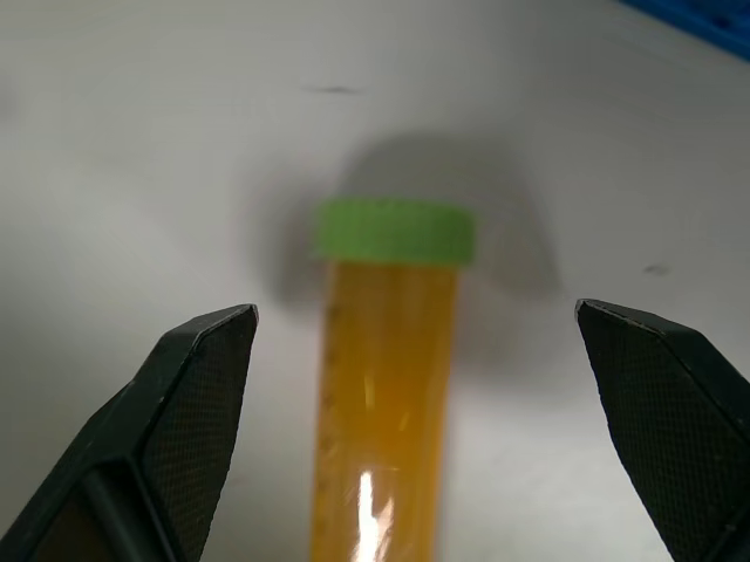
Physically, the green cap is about 3.6cm in length.
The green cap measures 1.3cm across.
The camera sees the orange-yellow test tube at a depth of 9.4cm.
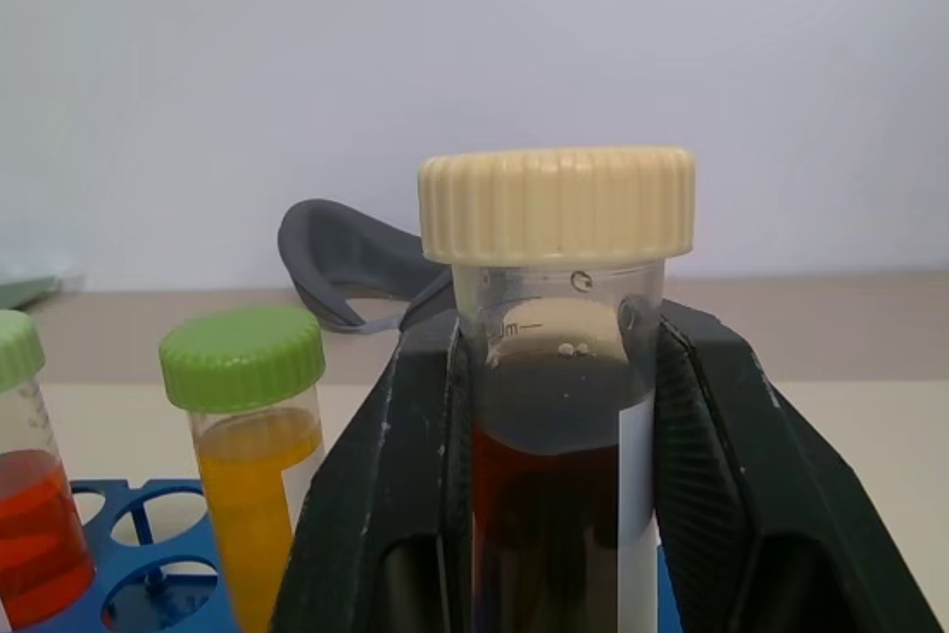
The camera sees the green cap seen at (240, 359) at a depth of 14.9cm.
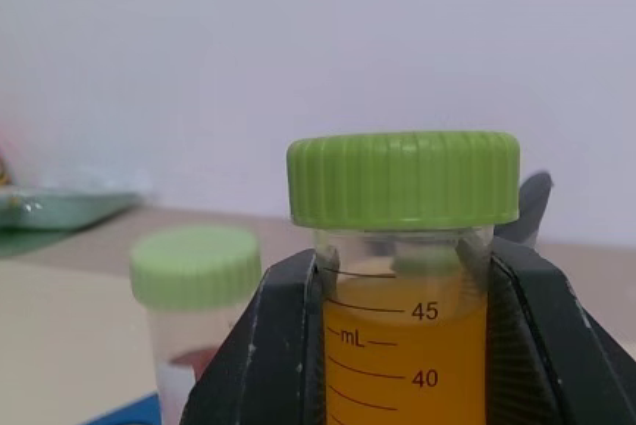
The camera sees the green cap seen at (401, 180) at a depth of 7.4cm.
